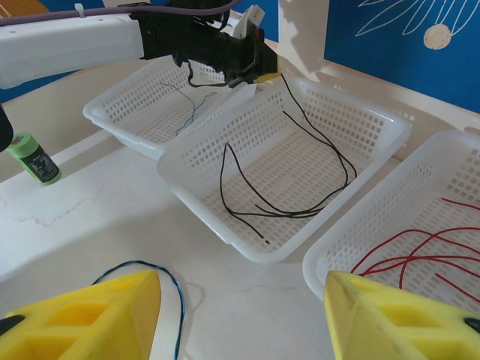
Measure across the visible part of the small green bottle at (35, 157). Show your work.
Physical span ≈ 4.9 cm
Edges: (24, 168), (43, 151)
Apparent span = sqrt((43 - 24)^2 + (168 - 151)^2) = 25 px
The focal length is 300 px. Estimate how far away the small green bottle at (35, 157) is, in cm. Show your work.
Distance = focal length * physical span / apparent span = 300 * 4.9 / 25 = 58.8 cm
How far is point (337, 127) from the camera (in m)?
0.564
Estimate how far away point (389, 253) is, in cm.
42.8
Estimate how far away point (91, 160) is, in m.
0.656
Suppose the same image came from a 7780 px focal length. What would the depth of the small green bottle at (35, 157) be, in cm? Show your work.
Distance = focal length * physical span / apparent span = 7780 * 4.9 / 25 = 1524.9 cm
